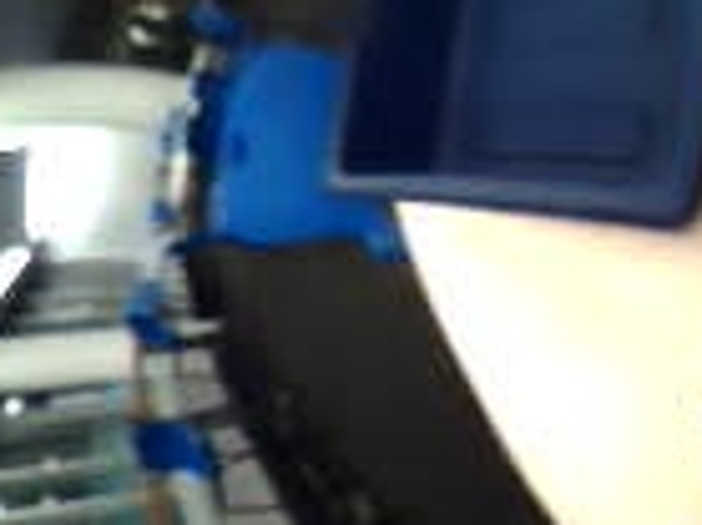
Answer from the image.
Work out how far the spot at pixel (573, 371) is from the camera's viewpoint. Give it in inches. 8.8 in
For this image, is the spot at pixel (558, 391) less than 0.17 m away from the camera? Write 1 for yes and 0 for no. 0
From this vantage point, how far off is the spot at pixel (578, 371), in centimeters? 22.2 cm
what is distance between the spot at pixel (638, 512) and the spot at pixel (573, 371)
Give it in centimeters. 10.8 cm
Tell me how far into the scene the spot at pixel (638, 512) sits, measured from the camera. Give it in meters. 0.177 m
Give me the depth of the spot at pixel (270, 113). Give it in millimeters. 778 mm
